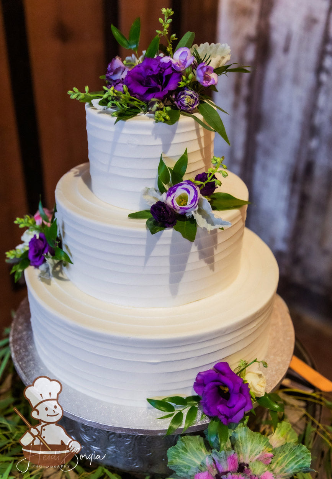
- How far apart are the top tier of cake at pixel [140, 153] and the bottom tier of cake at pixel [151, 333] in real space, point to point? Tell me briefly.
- Looks like 20.8 cm.
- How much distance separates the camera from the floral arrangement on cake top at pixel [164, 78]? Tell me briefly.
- 74.6 cm.
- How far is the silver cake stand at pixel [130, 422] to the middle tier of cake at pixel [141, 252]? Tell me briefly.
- Approximately 19.9 cm.
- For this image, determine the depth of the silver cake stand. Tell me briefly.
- Around 75.5 cm.
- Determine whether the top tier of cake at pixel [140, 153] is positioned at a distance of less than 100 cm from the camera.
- Yep
